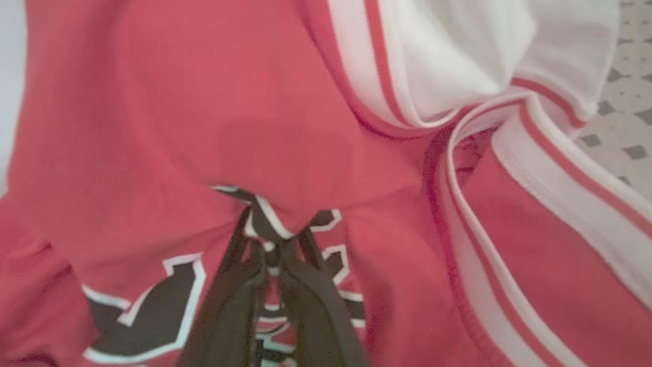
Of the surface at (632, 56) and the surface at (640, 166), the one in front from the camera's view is the surface at (632, 56).
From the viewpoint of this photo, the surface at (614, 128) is 0.283 m away.
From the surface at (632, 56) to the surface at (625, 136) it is 0.060 m.
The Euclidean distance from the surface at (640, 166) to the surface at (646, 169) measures 0.009 m.
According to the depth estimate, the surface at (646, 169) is 0.312 m from the camera.
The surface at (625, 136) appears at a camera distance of 0.289 m.
